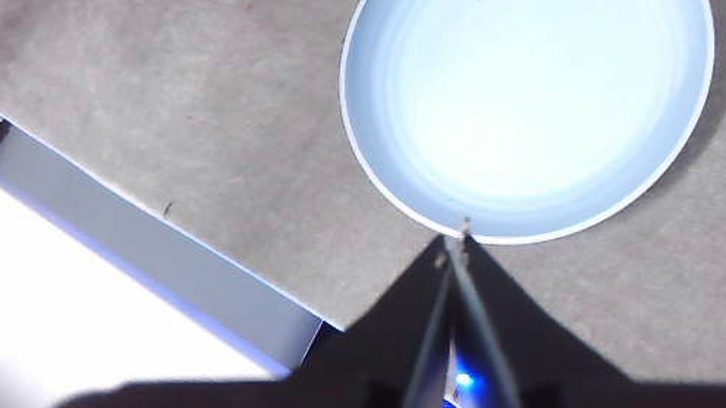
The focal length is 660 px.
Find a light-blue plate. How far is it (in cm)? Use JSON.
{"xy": [530, 60], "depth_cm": 37.0}
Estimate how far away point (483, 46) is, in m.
0.382
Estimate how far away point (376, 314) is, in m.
0.095
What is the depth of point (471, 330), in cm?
10.4
